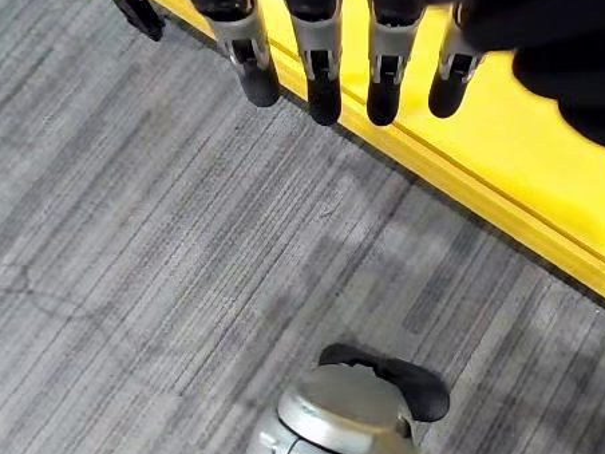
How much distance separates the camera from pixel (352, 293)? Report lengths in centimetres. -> About 60.5 cm from the camera.
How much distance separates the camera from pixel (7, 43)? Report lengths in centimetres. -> About 73.4 cm from the camera.
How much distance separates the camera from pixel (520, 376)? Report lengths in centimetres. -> About 54.8 cm from the camera.
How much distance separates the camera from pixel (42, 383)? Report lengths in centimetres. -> About 63.9 cm from the camera.
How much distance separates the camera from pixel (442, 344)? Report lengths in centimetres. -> About 57.5 cm from the camera.
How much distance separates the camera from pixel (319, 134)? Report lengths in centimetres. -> About 65.4 cm from the camera.
